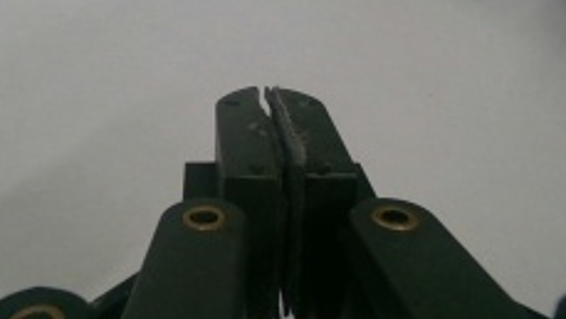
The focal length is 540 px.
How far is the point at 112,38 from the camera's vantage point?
0.566 feet

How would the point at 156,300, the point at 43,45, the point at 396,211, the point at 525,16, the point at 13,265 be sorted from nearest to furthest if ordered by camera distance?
the point at 156,300 < the point at 396,211 < the point at 13,265 < the point at 43,45 < the point at 525,16

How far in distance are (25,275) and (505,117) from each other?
183 millimetres

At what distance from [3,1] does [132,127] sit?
64 millimetres

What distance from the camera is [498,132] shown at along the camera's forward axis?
21.6 cm

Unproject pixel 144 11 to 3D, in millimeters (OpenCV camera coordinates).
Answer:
(-50, -53, 185)

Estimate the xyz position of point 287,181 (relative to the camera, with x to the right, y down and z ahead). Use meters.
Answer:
(0.001, 0.004, 0.089)

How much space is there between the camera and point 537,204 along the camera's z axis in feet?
0.662

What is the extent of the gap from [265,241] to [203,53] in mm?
114

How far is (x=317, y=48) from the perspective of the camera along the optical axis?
0.205 meters

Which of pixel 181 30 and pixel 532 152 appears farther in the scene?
pixel 532 152

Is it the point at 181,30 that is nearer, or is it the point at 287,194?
the point at 287,194

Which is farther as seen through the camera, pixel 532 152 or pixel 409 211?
pixel 532 152

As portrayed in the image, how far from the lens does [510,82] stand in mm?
236

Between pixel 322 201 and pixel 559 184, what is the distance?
0.160m

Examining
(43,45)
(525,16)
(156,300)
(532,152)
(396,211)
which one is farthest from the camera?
(525,16)

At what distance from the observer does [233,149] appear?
8.9 centimetres

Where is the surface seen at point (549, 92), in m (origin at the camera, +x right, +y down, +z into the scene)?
(0.111, -0.029, 0.242)

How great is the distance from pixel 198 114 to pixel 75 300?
0.369 feet

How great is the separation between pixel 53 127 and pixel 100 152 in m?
0.016

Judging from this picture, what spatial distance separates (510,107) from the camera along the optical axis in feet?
0.744

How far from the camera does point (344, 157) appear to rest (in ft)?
0.289

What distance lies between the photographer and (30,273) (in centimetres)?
12.6
